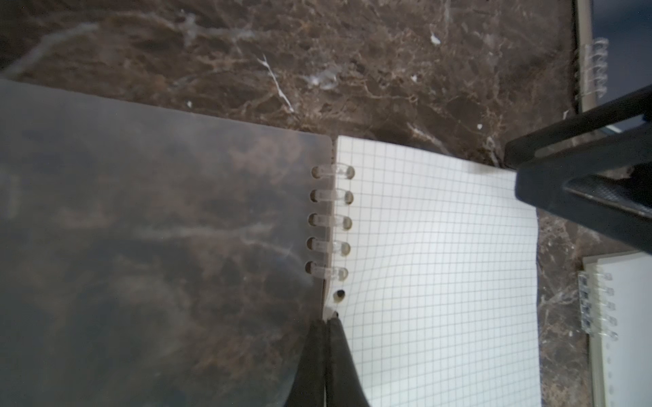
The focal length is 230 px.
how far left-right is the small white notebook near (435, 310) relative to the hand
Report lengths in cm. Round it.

6 centimetres to the right

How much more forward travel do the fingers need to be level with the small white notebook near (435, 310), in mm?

Approx. 19 millimetres

